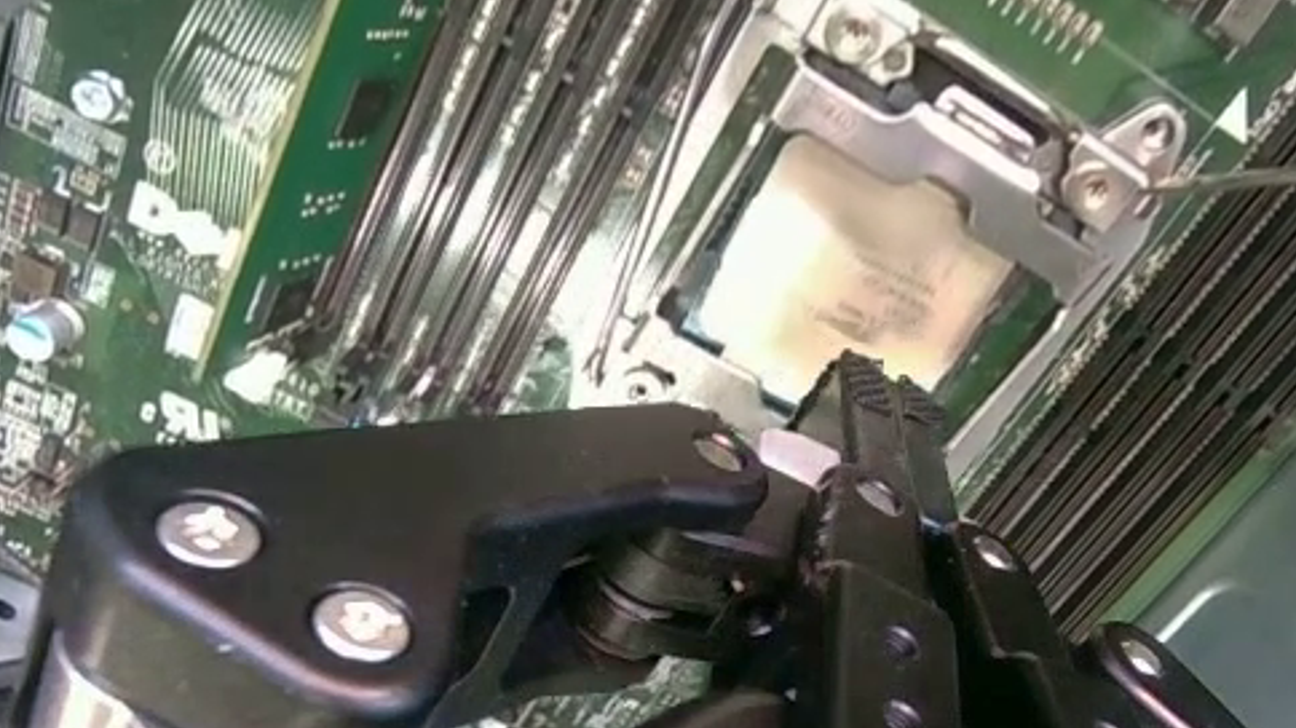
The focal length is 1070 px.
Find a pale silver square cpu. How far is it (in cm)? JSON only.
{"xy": [866, 293], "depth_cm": 17.8}
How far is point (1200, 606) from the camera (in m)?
0.211
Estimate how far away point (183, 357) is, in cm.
19.2
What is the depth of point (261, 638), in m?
0.064
